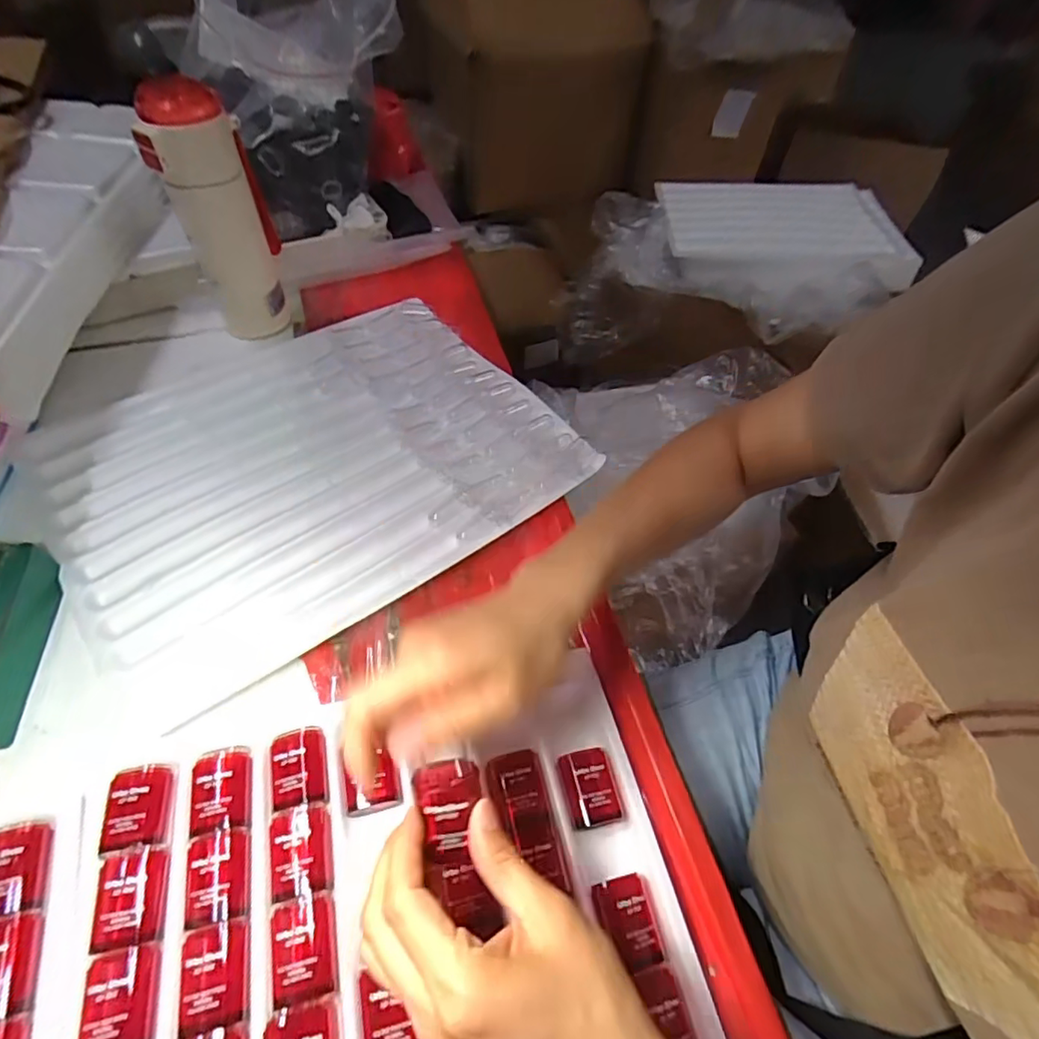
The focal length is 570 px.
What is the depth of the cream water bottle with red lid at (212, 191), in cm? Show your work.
Opposite edges: (155, 77), (282, 332)
True size ≈ 25.6 cm
Size in the image = √((282 - 155)² + (332 - 77)²) = 285 px
Depth = focal length × true size / size in the image = 570 × 25.6 / 285 = 51.2 cm
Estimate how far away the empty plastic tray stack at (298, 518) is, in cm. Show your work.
Opposite edges: (95, 658), (535, 396)
True size ≈ 43.7 cm
Size in the image = √((535 - 95)² + (658 - 396)²) = 512 px
Depth = focal length × true size / size in the image = 570 × 43.7 / 512 = 48.7 cm
